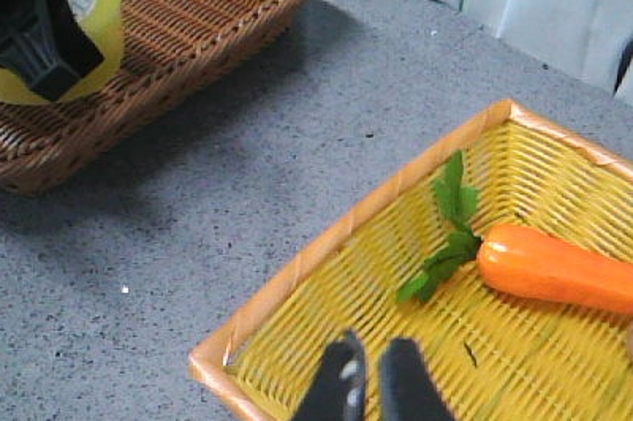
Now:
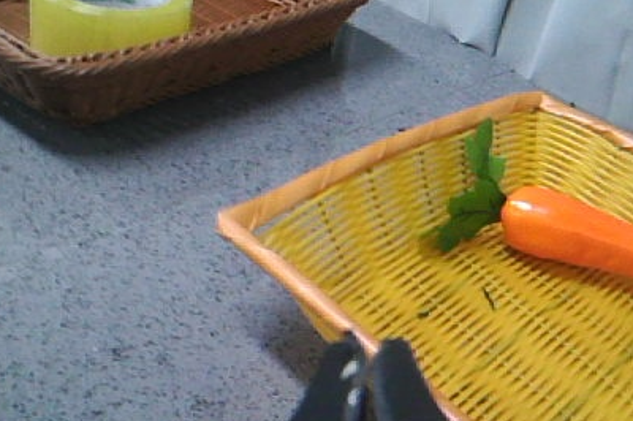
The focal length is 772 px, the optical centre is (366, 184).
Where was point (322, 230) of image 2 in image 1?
[297, 328]
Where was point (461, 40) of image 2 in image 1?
out of view
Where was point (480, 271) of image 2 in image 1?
[460, 319]
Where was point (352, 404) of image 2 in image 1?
on the gripper
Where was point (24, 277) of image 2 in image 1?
[8, 408]
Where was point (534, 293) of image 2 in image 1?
[514, 337]
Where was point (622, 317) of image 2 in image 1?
[602, 352]
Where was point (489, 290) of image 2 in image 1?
[470, 343]
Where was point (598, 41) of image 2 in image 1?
[569, 8]
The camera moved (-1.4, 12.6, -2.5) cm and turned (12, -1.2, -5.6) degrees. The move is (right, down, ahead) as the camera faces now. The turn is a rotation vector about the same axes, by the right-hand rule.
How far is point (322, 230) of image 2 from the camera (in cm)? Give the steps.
Match in image 1: (297, 328)
Lens distortion: small
With the camera's turn undone = (297, 328) rotated by (-12, 1.2, 5.6) degrees = (287, 497)
Shift in y = 497 - 230 = 267 px
Pixels from centre = 497 - 184 = 313 px
Depth = (focal length * move down - pixels from centre * move ahead) / shift = (772 * 12.6 - 313 * (-2.5)) / 267 = (9727.2 - (-782.5)) / 267 = 10509.7 / 267 = 39.4 cm
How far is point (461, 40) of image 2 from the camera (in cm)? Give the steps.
Match in image 1: out of view, so can't triangulate
Depth by eye ~ 76.8 cm
